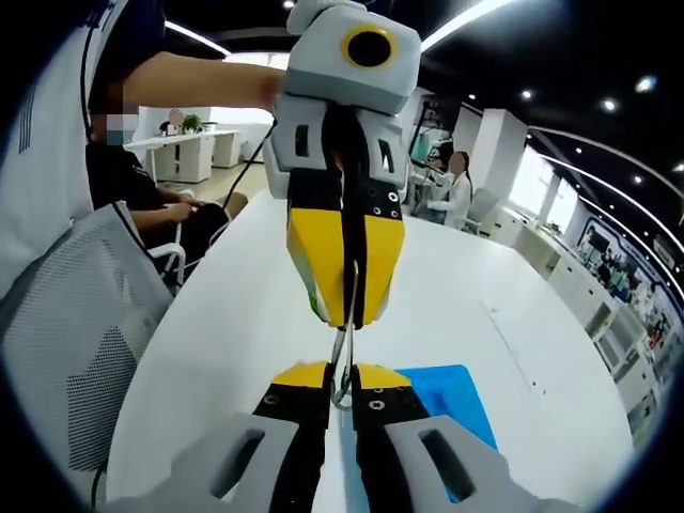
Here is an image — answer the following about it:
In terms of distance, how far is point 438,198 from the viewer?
2.09 meters

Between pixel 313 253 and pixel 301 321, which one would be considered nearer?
pixel 313 253

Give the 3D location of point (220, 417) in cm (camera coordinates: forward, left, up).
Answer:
(15.5, 11.8, -15.0)

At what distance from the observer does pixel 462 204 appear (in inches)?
75.41

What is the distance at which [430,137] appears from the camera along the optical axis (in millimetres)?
1735

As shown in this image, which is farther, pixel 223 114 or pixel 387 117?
pixel 223 114

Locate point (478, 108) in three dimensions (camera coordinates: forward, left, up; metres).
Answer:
(3.269, -2.801, 3.189)

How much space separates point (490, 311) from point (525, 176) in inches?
194.74

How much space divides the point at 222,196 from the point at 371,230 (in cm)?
288.8

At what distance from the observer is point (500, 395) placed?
233mm

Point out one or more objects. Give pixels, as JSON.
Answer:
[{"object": "thin metal tweezers", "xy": [346, 331]}]

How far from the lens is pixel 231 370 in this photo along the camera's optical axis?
0.20 metres

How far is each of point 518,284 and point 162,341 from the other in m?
0.88

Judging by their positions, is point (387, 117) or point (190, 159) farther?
point (190, 159)

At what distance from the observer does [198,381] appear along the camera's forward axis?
6.95 inches

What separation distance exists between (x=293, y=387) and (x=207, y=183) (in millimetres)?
3515

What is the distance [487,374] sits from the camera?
0.878 feet

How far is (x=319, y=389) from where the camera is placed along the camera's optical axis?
79 millimetres
